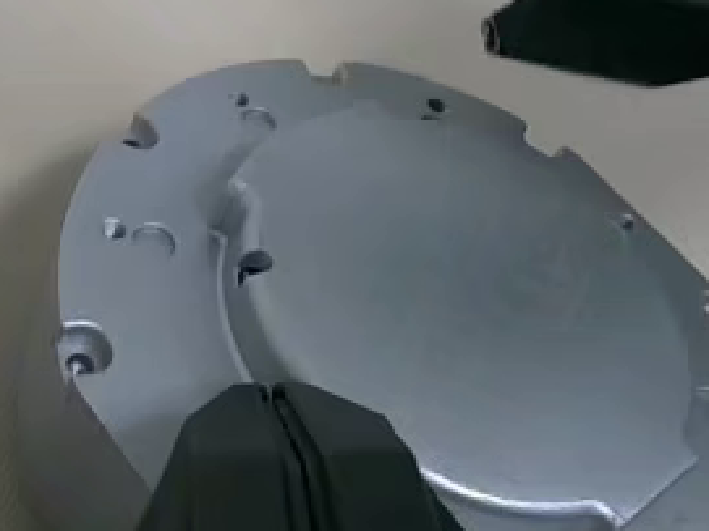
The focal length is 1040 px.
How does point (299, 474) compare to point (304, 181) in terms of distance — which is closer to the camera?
point (299, 474)

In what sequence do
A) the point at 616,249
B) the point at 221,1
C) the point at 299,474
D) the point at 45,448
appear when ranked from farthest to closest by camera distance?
the point at 221,1, the point at 616,249, the point at 45,448, the point at 299,474

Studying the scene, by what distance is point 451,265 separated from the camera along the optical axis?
0.432ft

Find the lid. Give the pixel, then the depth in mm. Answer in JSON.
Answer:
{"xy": [472, 315], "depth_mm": 127}

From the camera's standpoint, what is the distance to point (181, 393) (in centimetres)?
10.6

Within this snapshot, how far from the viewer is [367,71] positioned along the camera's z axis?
162 millimetres

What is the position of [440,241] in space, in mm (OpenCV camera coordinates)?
(10, -3, 134)

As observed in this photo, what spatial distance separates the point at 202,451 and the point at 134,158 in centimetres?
6.0

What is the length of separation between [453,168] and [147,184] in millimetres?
44

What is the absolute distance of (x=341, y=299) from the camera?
119mm

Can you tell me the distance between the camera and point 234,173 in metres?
0.129

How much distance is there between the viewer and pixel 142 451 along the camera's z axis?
0.323 feet

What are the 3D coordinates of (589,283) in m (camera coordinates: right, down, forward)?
(0.030, 0.003, 0.141)

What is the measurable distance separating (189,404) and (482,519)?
0.109 feet

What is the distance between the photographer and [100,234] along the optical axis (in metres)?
0.115

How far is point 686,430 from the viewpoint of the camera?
13.4 centimetres

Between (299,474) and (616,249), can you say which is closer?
(299,474)

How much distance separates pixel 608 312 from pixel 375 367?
39 millimetres
